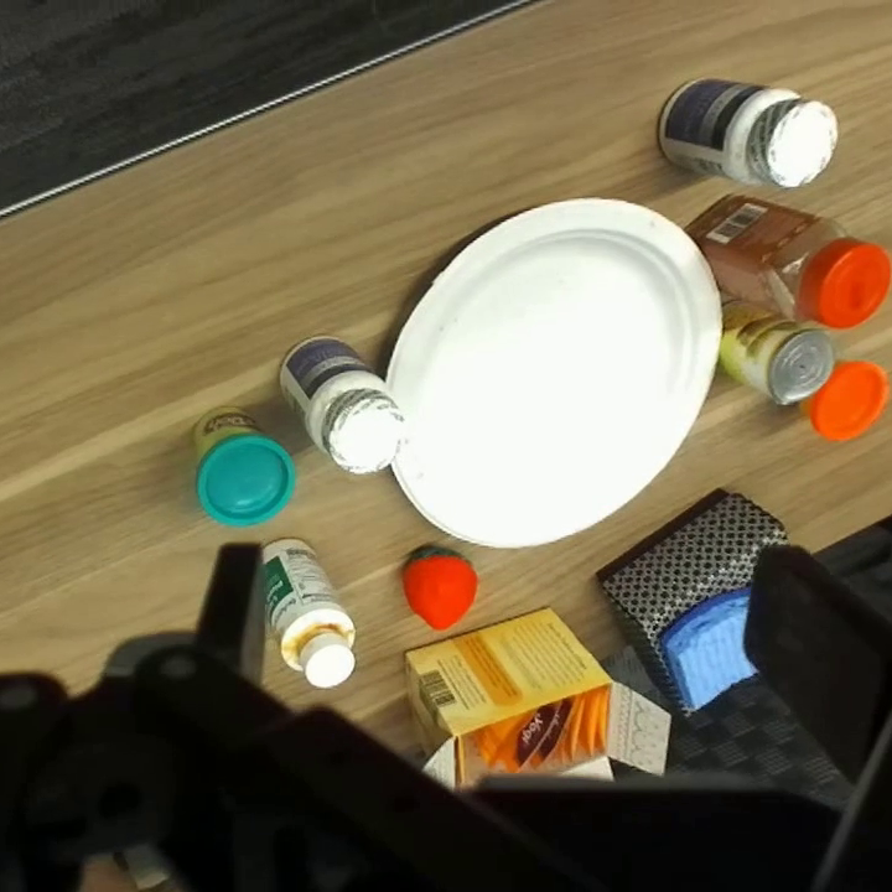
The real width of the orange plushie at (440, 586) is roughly 4.8 centimeters.
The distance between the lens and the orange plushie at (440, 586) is 54.9 centimeters.
